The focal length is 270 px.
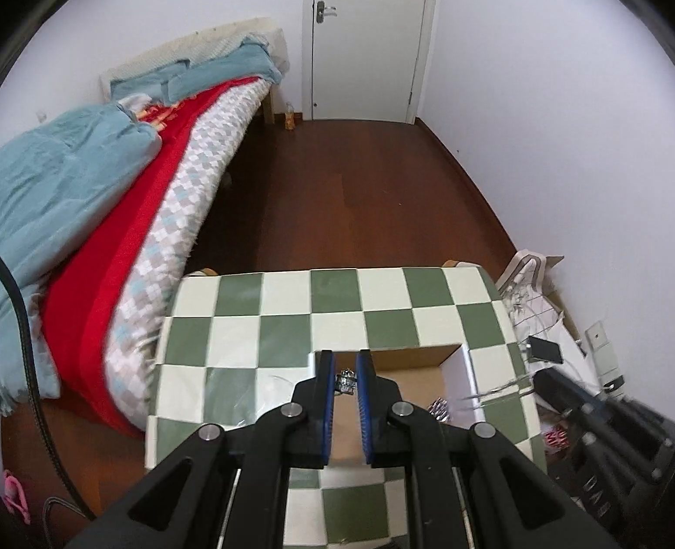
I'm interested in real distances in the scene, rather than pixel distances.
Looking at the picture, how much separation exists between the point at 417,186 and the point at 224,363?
135.9 centimetres

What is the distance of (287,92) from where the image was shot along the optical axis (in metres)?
1.723

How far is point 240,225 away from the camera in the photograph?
3.746ft

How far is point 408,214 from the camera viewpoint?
122.8 centimetres

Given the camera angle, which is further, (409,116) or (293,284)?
(409,116)

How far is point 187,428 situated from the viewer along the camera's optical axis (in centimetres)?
26.9

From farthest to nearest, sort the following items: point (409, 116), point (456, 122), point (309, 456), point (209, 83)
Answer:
point (409, 116) > point (456, 122) > point (209, 83) > point (309, 456)

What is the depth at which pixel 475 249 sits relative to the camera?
1.124 metres

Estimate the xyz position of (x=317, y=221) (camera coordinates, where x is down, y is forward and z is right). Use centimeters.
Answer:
(-23.4, 116.9, -8.7)

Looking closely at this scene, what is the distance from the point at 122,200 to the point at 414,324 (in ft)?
2.303

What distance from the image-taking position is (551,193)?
0.756m

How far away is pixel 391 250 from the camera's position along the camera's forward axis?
1081 millimetres

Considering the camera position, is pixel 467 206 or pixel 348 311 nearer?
pixel 348 311

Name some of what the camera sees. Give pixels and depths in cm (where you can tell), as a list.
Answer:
- green-and-white checkered table [262,331]: 36.5 cm
- open cardboard box [461,375]: 27.9 cm
- bed [123,200]: 48.1 cm
- white door [363,57]

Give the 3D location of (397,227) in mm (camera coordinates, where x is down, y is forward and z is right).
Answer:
(-215, 1170, 268)

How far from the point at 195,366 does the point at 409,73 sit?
228.8 centimetres

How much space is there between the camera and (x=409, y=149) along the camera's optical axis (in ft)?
5.510

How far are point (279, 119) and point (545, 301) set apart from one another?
2.166 metres
